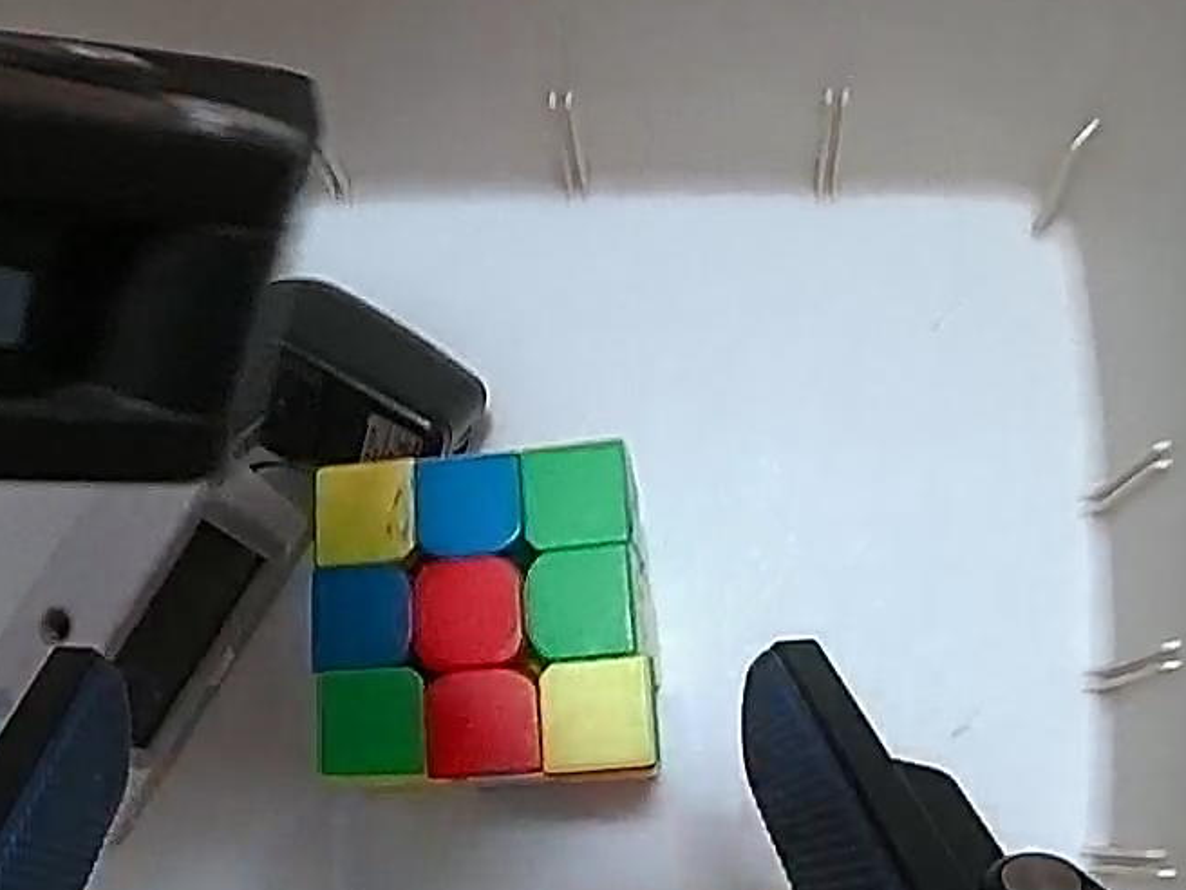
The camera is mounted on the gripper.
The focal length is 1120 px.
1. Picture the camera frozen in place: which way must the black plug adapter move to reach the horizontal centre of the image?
right
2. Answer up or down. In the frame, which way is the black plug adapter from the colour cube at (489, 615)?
up
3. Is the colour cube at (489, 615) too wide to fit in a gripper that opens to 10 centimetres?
no
